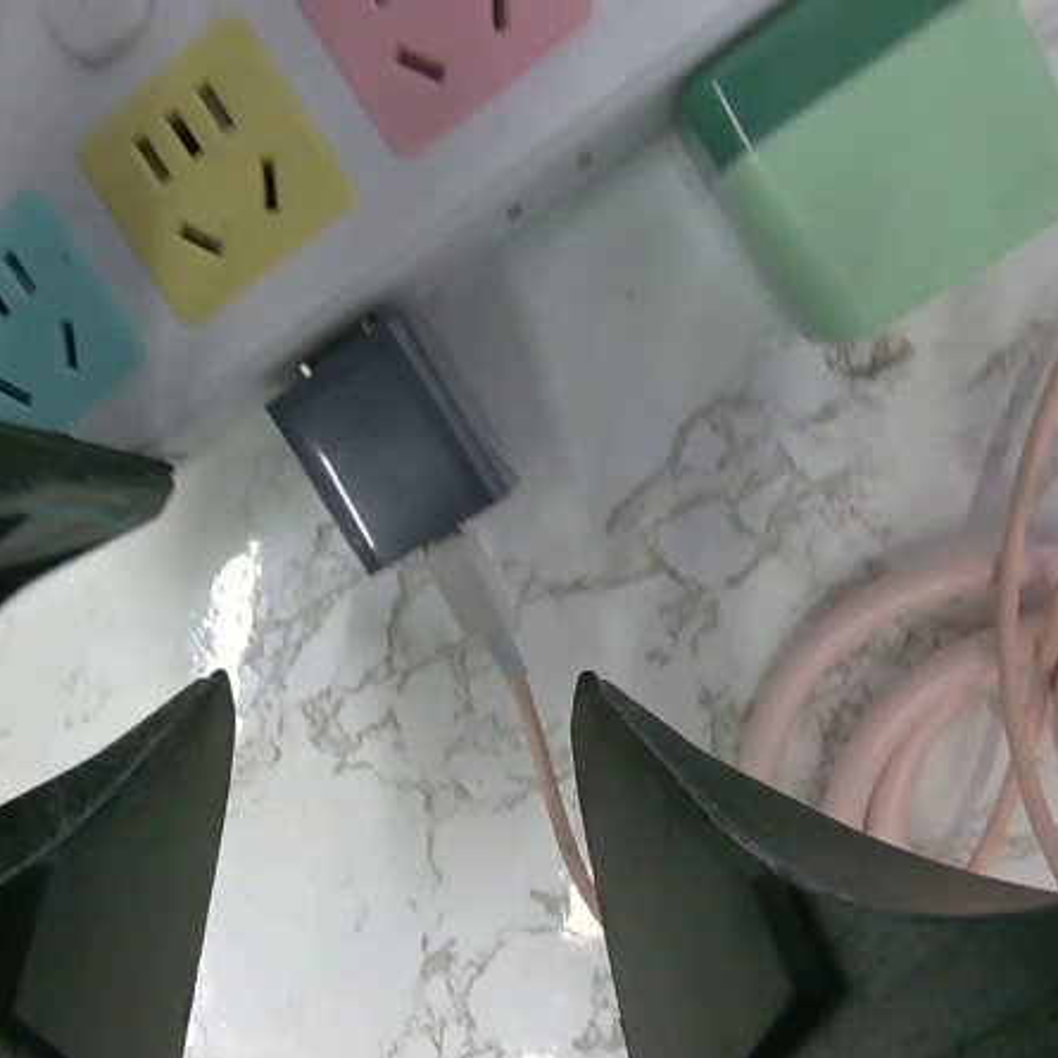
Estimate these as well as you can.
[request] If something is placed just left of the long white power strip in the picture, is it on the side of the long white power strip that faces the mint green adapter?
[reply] no
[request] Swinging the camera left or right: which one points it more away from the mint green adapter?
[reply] left
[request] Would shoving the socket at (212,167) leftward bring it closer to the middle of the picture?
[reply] no
